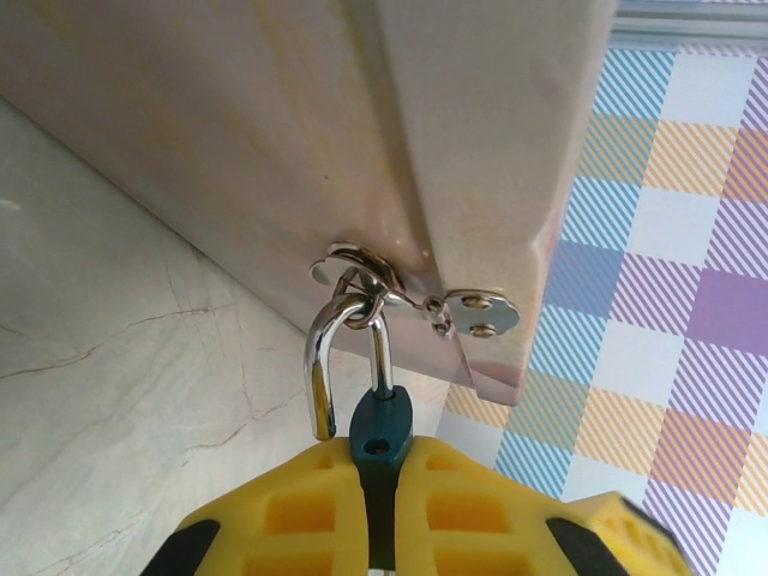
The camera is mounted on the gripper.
Tell me how far the end effector's fingertips are from the tiny dark blue padlock at <382, 421>.
Answer:
Estimated at 11 mm.
